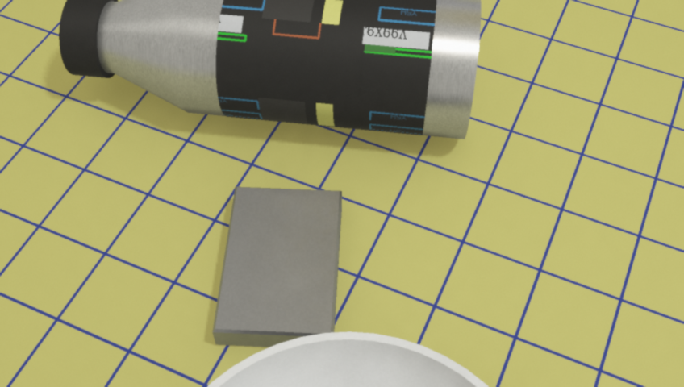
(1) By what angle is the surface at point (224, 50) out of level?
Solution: 46°
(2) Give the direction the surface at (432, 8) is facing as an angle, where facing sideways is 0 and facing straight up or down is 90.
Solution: 84°
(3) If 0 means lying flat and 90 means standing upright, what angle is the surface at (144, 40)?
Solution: 49°
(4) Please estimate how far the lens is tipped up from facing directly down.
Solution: 36°
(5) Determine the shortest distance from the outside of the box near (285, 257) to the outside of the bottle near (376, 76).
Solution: 2.5 cm
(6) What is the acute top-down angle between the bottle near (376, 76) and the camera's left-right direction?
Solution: 7°
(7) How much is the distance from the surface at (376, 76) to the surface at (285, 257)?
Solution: 6.7 cm
